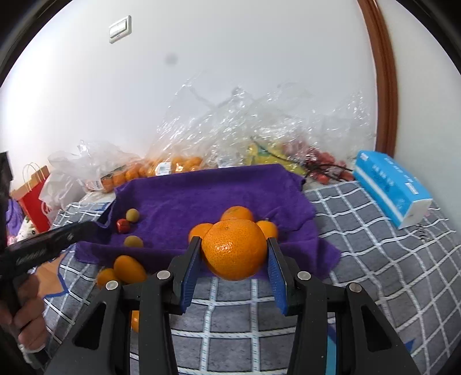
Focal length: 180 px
Operator: Please tell me the depth of the purple towel as seen from the camera.
A) 0.605 m
B) 0.323 m
Robot: B
Operator: Would you mind estimating how wide the large mandarin is?
A) 0.026 m
B) 0.041 m
Robot: B
Operator: What's the distance from my viewpoint to the checked blanket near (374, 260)?
A) 0.150 m
B) 0.086 m
Robot: A
